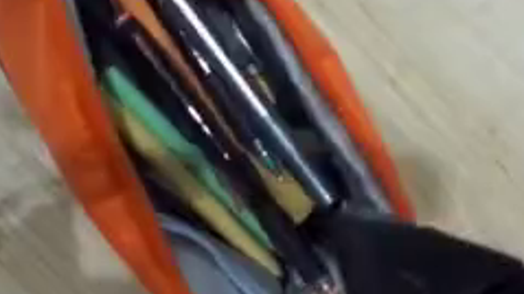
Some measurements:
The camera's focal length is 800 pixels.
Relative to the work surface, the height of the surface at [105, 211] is 0.075 m.
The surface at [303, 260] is 0.043 m above the work surface.
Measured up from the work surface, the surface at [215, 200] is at 0.028 m.
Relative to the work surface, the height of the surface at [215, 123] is 0.040 m.
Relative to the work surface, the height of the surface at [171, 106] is 0.037 m.
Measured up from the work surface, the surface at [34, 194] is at 0.000 m.
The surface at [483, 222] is 0.000 m above the work surface.
